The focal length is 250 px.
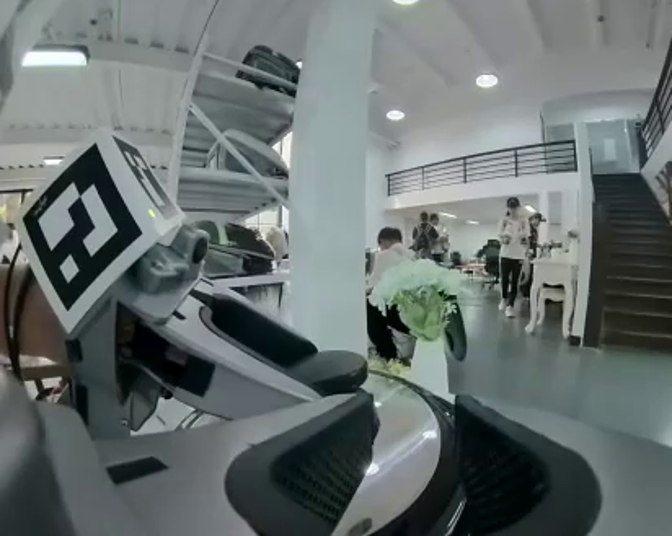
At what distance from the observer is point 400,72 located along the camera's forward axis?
527.2cm

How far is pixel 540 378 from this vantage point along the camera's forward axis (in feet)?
3.886

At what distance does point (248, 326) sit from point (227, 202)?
152.6cm

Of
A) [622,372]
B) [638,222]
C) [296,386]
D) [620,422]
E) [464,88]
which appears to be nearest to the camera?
[296,386]

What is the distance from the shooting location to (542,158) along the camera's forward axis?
4.142 m

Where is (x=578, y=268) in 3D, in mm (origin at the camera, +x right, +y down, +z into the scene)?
(2112, -17, 1508)

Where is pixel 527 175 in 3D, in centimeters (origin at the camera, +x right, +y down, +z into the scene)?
(433.2, -230.4, 444.0)

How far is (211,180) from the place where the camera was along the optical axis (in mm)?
1013

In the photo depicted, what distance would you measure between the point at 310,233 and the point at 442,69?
691.3cm

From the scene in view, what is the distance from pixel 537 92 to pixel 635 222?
14.283ft

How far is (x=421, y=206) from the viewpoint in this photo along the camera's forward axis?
22.077ft

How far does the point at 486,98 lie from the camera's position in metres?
4.960

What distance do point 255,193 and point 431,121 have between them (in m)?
7.092

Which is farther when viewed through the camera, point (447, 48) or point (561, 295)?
point (447, 48)

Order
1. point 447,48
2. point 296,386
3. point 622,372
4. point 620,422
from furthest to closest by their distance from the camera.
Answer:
point 447,48
point 622,372
point 620,422
point 296,386

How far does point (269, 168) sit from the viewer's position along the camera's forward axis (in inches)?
47.17

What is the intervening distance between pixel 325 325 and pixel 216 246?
0.528m

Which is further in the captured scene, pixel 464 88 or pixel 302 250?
pixel 464 88

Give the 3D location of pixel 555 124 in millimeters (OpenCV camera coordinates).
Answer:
(4921, -3621, 3880)

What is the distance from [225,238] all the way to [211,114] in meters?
0.749

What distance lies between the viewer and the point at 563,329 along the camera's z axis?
5.348 feet

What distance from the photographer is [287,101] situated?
112.5cm
